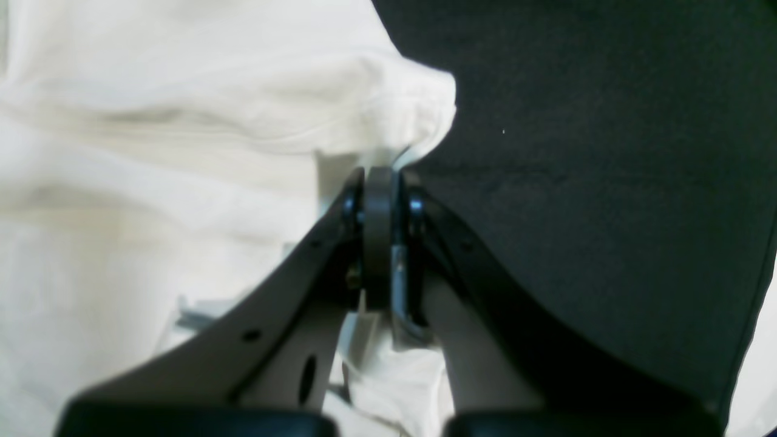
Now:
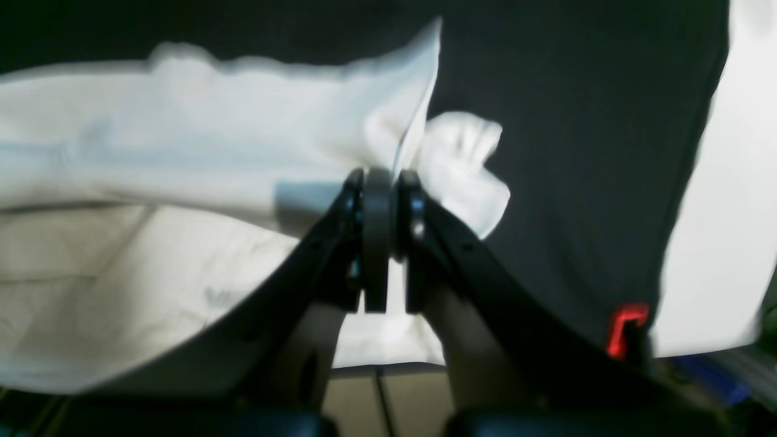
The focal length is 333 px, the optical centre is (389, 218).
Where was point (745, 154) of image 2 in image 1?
out of view
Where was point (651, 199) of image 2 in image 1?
[734, 321]
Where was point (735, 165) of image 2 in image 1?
out of view
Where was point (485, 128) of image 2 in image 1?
hidden
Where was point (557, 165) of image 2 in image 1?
[607, 312]
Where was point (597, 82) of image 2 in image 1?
[651, 207]
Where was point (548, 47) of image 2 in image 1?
[581, 180]
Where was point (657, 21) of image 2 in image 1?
[728, 116]
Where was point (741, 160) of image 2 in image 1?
out of view
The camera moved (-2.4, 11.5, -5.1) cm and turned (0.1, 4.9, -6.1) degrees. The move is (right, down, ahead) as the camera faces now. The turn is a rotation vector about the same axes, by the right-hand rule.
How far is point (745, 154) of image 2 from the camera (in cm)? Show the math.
Match in image 1: out of view, so can't triangulate
Depth by eye ≈ 30.6 cm
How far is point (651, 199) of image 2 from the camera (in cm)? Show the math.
Match in image 1: (734, 321)
Lens distortion: small
With the camera's turn undone = (734, 321) rotated by (-0.1, -4.9, 6.1) degrees = (668, 346)
Shift in y = 346 - 199 = 147 px
Pixels from centre = 346 - 218 = 128 px
Depth = (focal length · move down - pixels from centre · move ahead) / shift = (333 · 11.5 - 128 · (-5.1)) / 147 = (3829.5 - (-652.8)) / 147 = 4482.3 / 147 = 30.5 cm
